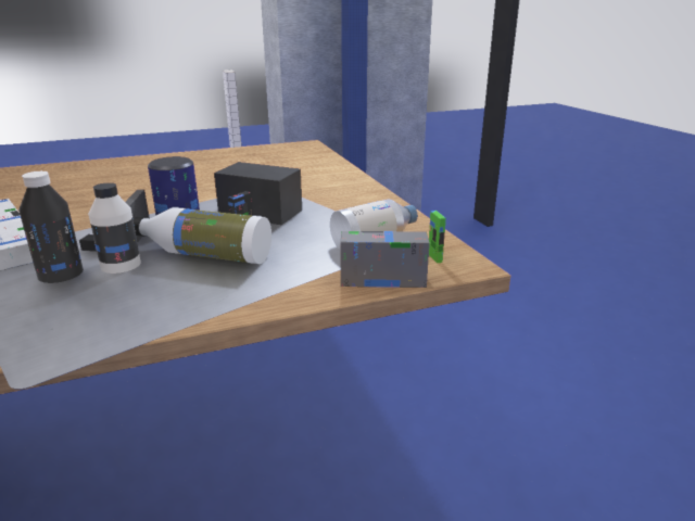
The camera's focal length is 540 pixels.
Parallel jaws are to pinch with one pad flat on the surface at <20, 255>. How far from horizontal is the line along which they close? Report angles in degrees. 0
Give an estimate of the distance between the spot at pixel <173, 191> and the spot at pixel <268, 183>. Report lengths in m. 0.156
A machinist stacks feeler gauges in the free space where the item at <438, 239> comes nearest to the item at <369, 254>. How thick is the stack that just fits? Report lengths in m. 0.044
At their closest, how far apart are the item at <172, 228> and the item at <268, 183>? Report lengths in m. 0.110
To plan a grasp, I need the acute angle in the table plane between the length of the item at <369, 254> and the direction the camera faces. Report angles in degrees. 88
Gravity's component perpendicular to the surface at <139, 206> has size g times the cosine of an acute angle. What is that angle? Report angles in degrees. 90
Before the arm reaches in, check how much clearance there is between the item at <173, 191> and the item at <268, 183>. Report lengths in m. 0.034
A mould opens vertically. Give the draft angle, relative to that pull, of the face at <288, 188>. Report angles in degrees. 0
